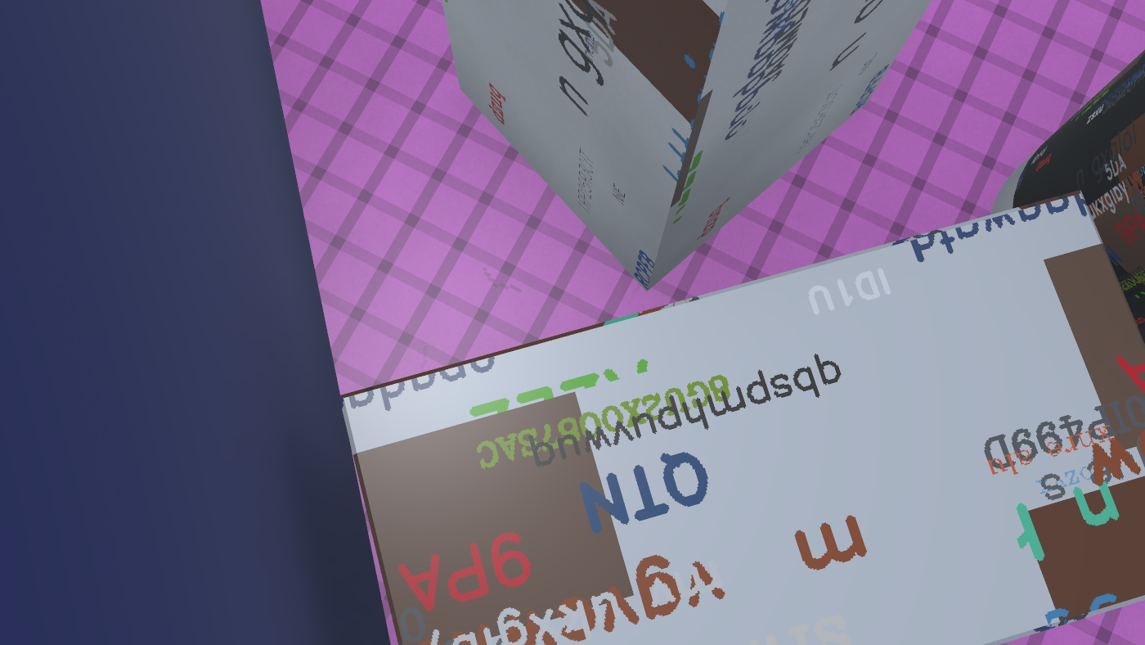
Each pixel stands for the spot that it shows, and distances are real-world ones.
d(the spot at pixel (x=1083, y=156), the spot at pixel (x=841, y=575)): 4 inches
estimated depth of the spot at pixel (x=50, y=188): 4 inches
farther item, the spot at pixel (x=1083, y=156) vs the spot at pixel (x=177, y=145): the spot at pixel (x=1083, y=156)
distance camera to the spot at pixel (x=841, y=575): 7 inches
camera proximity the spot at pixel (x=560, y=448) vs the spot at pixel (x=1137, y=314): the spot at pixel (x=560, y=448)
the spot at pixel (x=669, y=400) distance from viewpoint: 7 inches
